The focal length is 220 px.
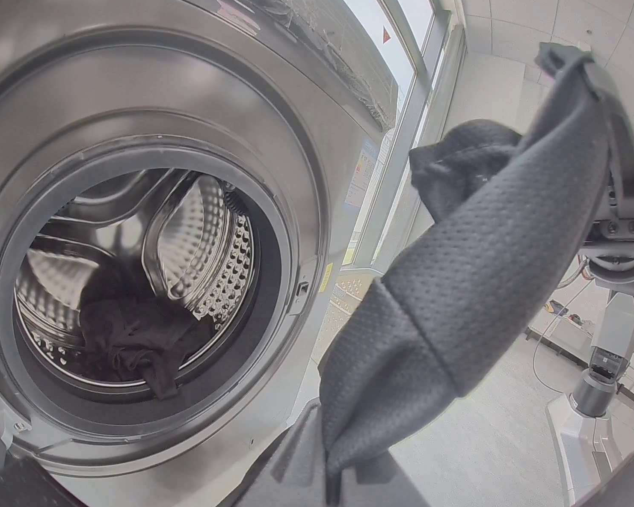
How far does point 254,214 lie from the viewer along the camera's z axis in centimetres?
24.6

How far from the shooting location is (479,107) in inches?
69.23

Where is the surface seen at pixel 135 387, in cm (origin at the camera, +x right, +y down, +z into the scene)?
(-25.1, 17.2, 21.7)

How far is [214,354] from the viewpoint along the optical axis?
0.315m

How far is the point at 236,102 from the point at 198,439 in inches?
17.07

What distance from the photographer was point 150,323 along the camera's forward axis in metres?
0.320

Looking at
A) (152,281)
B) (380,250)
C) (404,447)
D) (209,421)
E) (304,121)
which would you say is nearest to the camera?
(304,121)

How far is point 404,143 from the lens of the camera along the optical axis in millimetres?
1840

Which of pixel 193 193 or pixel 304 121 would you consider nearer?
pixel 304 121

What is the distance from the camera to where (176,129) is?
0.134 meters

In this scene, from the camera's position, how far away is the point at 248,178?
0.634 ft

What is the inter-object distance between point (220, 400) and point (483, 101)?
9.774 feet

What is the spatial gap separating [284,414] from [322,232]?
47.8cm

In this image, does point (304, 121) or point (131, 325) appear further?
point (131, 325)

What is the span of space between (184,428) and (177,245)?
36.3cm

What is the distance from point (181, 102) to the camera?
127 mm

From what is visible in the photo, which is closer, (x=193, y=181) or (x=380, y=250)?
(x=193, y=181)

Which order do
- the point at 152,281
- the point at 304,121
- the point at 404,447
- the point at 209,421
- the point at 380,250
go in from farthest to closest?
the point at 380,250, the point at 404,447, the point at 152,281, the point at 209,421, the point at 304,121

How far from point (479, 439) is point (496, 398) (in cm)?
37.0

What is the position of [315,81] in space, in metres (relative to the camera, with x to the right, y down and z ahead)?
(-0.003, -0.170, 0.191)

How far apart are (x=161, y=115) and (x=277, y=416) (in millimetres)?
594

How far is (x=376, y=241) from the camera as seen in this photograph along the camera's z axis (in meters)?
2.074

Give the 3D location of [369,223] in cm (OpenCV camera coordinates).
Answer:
(47.0, -27.4, 196.8)
